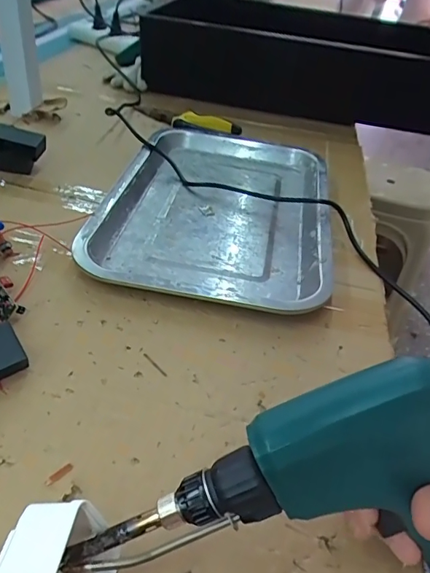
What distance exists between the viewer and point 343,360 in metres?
0.321

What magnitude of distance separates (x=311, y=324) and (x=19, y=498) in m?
0.223

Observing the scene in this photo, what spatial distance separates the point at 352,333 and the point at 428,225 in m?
1.040

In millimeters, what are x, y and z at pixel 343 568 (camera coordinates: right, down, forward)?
(63, 137, 219)

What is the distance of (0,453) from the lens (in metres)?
0.245

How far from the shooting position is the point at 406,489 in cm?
18.3

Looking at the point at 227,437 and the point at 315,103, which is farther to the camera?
the point at 315,103

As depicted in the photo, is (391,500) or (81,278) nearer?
(391,500)

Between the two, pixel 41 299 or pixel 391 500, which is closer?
pixel 391 500

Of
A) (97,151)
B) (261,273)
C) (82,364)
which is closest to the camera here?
(82,364)

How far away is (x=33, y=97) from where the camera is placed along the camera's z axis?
0.570 m

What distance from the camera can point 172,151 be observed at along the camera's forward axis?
1.811ft

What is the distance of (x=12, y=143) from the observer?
0.451m

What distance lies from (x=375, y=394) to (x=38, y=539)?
13.8 cm

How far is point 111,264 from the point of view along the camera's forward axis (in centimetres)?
37.6

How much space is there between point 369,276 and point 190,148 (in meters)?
0.287

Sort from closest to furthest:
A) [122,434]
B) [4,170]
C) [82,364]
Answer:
[122,434]
[82,364]
[4,170]

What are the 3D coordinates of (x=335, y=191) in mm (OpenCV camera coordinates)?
(136, -108, 509)

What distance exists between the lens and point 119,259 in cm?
38.3

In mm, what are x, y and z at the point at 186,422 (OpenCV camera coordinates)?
(-17, 82, 272)

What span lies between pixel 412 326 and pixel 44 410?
1.544 metres

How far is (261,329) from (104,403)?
125mm

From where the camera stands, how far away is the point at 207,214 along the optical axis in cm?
44.5
